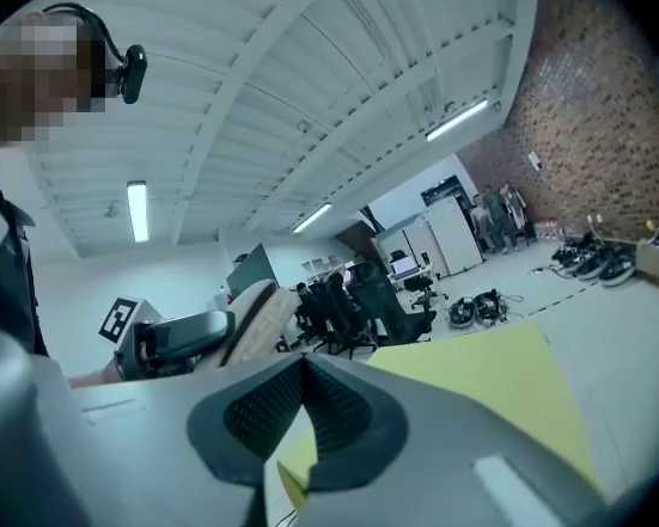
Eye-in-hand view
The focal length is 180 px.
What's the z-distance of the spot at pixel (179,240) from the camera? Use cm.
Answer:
Approximately 273.6 cm.
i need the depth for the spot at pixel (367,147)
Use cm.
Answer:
About 285.0 cm.
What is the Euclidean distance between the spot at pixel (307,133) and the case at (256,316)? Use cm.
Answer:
I get 252.7 cm.
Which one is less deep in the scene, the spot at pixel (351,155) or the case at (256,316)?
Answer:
The case at (256,316) is closest.
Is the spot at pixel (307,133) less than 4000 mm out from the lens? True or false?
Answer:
true
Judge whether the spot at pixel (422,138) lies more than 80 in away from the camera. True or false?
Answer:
true
